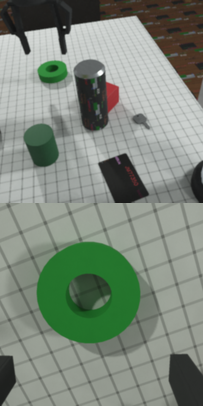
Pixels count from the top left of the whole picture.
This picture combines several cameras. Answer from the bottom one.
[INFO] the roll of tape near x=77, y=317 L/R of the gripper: left
